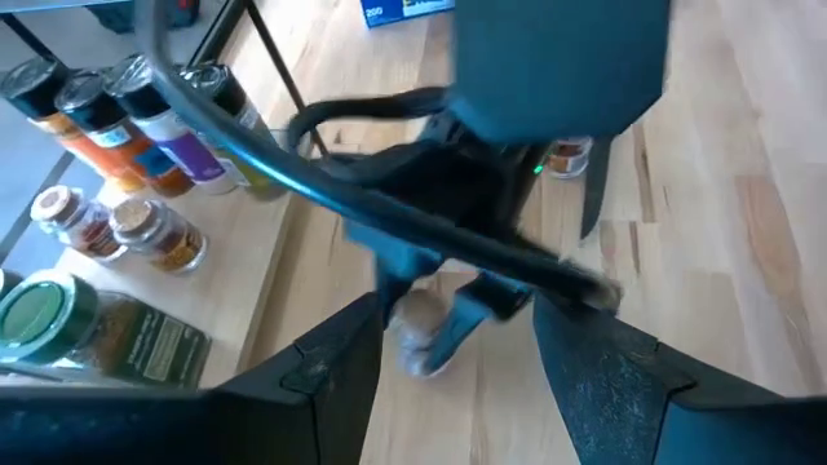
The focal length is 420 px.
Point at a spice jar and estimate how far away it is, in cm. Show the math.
Location: (153, 230)
Edge pixels: (145, 253), (173, 211)
Size in pixels = sqrt((173 - 145)**2 + (253 - 211)**2) = 50 px
Actual size ~ 3.5 cm
Distance = focal length * actual size / size in pixels = 420 * 3.5 / 50 = 29.4 cm
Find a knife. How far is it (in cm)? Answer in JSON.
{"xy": [598, 156], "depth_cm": 35.7}
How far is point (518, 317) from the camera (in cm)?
30.7
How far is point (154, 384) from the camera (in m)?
0.24
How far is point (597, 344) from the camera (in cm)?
7.4
